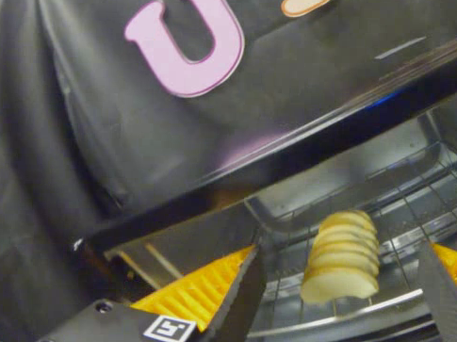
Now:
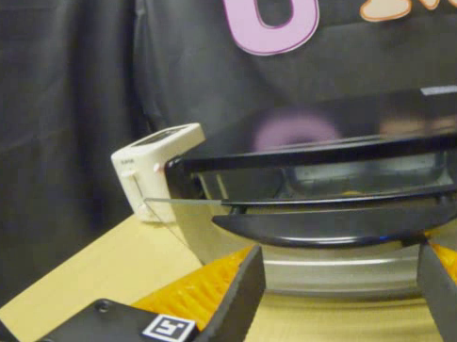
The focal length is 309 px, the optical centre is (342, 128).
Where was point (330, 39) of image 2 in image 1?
[263, 51]
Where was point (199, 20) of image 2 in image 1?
[125, 80]
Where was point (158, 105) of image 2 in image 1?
[119, 181]
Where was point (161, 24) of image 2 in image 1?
[92, 93]
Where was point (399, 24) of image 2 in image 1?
[330, 10]
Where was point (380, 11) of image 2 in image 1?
[304, 3]
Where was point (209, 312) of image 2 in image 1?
on the gripper
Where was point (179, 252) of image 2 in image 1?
hidden
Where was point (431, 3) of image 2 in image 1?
out of view
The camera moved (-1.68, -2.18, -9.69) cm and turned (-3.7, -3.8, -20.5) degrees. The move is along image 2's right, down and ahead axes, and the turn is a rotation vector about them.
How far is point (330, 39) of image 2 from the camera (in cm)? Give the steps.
Same point in image 1: (263, 51)
Lens distortion: too large to triangulate
Depth ~ 68.7 cm
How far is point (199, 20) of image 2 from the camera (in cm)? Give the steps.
Same point in image 1: (125, 80)
Lens distortion: too large to triangulate
Depth ~ 73.4 cm
